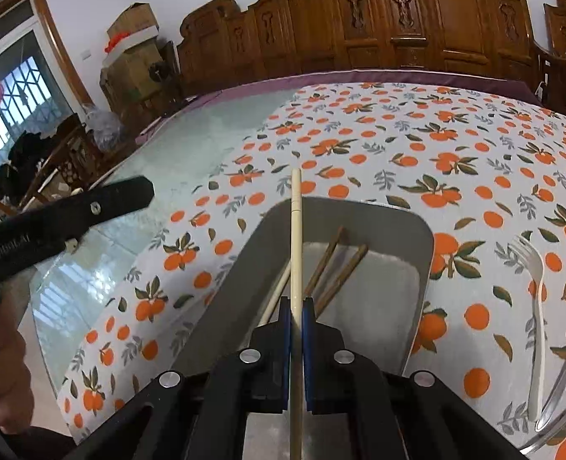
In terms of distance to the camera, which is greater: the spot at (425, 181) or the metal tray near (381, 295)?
spot at (425, 181)
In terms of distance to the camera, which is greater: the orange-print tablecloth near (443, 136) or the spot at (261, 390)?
orange-print tablecloth near (443, 136)
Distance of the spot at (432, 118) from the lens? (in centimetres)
32.6
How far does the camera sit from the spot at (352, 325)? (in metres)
0.169
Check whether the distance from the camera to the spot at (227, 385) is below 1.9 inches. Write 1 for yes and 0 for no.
0
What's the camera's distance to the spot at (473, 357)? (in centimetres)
12.1
